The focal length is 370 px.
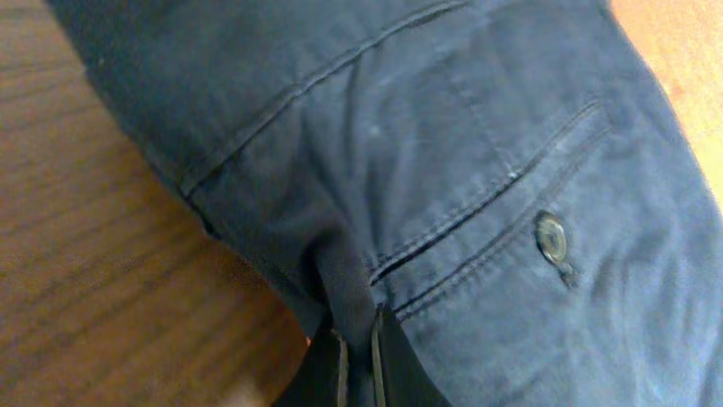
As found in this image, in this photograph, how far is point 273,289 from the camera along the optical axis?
0.358ft

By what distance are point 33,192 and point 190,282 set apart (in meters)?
0.042

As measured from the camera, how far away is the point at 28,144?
87 millimetres

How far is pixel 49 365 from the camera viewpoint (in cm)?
8.2

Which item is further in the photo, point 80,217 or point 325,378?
point 80,217

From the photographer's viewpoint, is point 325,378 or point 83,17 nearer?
point 325,378

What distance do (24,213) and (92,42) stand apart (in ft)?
0.156

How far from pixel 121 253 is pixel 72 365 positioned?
0.027m

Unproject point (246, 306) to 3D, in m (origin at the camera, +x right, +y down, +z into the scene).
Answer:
(-0.032, 0.030, 0.105)

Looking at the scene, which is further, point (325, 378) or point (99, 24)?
point (99, 24)

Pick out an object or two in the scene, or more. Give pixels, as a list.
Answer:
- welt pocket [486, 221]
- small button [552, 239]

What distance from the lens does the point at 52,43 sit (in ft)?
0.307

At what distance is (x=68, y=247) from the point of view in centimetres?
8.7

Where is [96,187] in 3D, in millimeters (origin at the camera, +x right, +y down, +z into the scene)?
(-67, -4, 92)

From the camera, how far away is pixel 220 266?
10.4 centimetres

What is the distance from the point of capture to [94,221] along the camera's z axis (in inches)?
3.57

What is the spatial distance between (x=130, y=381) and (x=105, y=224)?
3.9 cm

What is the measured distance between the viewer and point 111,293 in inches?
3.53
